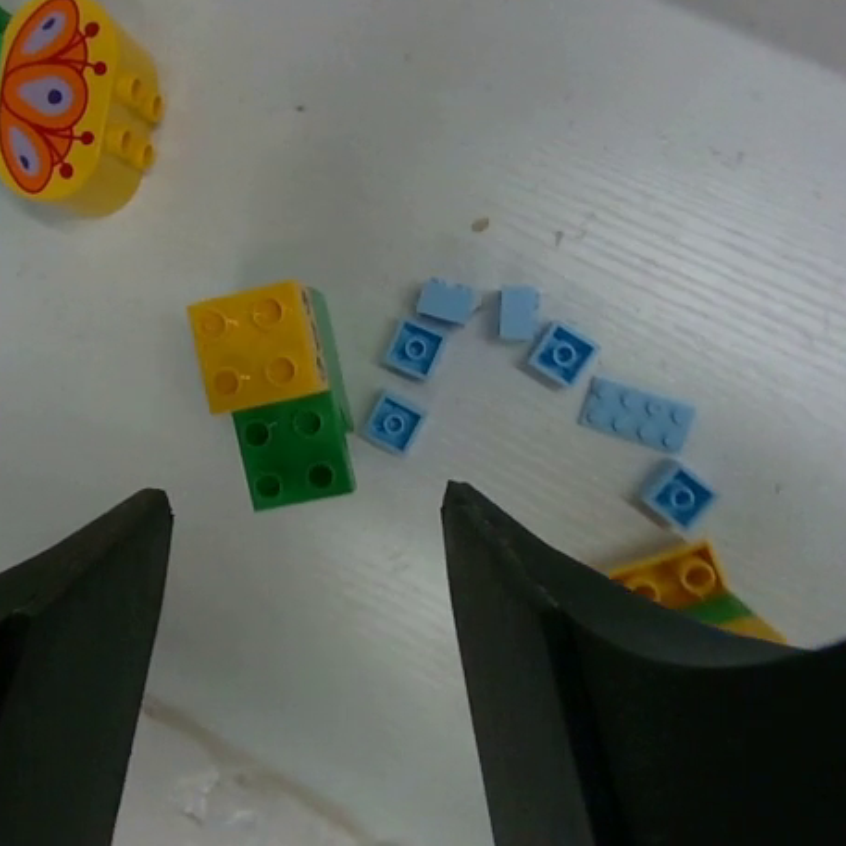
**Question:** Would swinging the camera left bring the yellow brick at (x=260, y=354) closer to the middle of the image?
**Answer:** Yes.

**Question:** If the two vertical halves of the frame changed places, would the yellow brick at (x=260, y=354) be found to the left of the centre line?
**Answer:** No.

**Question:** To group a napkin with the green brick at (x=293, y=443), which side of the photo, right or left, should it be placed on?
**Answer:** Left.

